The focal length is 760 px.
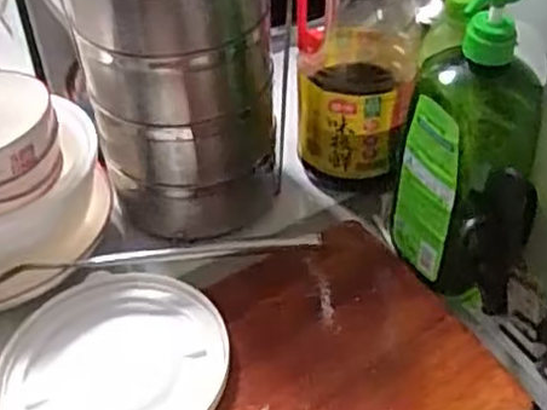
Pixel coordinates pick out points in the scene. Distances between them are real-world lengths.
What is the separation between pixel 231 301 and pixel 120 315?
89 millimetres

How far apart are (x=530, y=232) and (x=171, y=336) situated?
0.296 metres

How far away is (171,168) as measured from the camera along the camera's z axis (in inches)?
24.66

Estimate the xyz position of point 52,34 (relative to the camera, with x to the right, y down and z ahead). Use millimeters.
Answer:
(-371, -290, 1302)

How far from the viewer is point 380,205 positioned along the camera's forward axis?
722 millimetres

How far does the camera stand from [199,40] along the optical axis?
0.539 m

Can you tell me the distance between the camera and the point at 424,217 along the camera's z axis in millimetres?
600

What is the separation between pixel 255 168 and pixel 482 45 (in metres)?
0.225

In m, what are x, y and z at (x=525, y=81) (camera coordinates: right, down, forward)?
(0.174, -0.085, 0.502)

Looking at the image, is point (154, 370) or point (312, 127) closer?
point (154, 370)

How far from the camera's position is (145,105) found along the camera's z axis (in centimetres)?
57.8

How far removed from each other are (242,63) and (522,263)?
0.280 meters

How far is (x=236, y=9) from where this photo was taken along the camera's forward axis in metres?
0.541

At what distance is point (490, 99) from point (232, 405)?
0.287 meters

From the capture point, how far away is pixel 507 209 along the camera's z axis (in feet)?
1.900

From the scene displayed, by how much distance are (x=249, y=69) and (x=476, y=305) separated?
26.9 centimetres

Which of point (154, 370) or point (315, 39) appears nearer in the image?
point (154, 370)

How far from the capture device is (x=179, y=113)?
58.0cm

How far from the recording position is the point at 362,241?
68.1cm

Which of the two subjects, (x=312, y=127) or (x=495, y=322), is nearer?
(x=495, y=322)

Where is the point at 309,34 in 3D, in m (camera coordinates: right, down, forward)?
(0.032, -0.156, 0.680)
